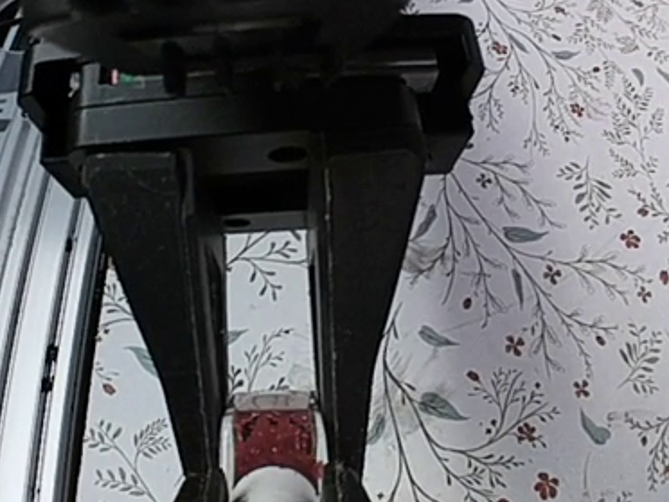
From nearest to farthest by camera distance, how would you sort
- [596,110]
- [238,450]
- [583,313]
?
[238,450]
[583,313]
[596,110]

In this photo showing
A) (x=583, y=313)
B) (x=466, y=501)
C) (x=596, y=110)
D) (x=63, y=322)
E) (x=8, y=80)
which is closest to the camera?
(x=466, y=501)

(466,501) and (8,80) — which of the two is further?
(8,80)

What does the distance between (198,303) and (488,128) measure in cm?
40.3

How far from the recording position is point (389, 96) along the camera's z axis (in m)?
0.12

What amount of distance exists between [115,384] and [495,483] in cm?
23.5

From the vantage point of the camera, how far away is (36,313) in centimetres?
36.5

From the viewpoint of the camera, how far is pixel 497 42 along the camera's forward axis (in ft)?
1.72

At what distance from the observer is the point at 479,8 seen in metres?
0.55

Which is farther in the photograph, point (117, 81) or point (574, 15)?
point (574, 15)

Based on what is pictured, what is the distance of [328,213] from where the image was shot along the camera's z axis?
113 mm

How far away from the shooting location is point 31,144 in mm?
427

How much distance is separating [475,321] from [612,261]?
12.2 centimetres

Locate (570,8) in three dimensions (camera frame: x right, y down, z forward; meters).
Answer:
(0.249, -0.240, 0.565)

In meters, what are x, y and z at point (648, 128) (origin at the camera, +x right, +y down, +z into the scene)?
(0.281, -0.101, 0.491)

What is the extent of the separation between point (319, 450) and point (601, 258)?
0.37 m

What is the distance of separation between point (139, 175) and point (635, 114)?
0.51 metres

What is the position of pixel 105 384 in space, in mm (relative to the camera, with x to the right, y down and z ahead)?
(-137, 83, 350)

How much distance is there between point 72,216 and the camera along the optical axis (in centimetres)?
40.4

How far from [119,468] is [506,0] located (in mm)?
529

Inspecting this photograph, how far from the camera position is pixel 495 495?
0.34 m

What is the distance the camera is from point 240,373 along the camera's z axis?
0.36 metres

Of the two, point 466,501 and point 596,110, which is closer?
point 466,501
